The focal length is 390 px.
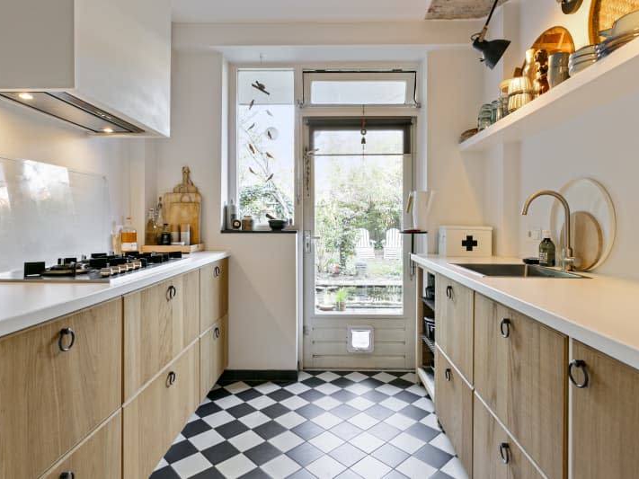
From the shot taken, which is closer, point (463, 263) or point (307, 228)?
point (463, 263)

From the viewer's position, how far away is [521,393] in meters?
1.15

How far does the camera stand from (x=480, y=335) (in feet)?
4.90

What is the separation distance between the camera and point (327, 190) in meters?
3.13

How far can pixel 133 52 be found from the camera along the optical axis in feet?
5.75

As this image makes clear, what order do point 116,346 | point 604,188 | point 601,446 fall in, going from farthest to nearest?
point 604,188
point 116,346
point 601,446

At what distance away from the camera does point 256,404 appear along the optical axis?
251 cm

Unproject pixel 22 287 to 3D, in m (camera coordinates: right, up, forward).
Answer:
(-1.00, -0.16, 1.31)

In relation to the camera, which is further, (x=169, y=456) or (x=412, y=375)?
(x=412, y=375)

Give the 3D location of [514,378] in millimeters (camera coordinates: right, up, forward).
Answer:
(605, -432, 1194)

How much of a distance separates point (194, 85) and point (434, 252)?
2200mm

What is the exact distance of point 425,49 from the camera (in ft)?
9.40

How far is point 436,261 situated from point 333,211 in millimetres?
1113

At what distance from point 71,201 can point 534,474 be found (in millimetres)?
2306

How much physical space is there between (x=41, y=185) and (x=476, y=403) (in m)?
2.15

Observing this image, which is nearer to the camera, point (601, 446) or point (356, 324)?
point (601, 446)

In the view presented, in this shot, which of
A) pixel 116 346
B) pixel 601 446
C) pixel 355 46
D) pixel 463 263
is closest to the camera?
pixel 601 446

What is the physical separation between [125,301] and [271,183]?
1.89 metres

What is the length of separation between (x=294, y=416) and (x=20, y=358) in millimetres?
1716

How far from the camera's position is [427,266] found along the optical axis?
91.0 inches

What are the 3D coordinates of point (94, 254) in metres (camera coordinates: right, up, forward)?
(-1.16, -0.08, 2.02)

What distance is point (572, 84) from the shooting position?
1.42 metres

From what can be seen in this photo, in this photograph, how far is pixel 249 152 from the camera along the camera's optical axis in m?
3.15
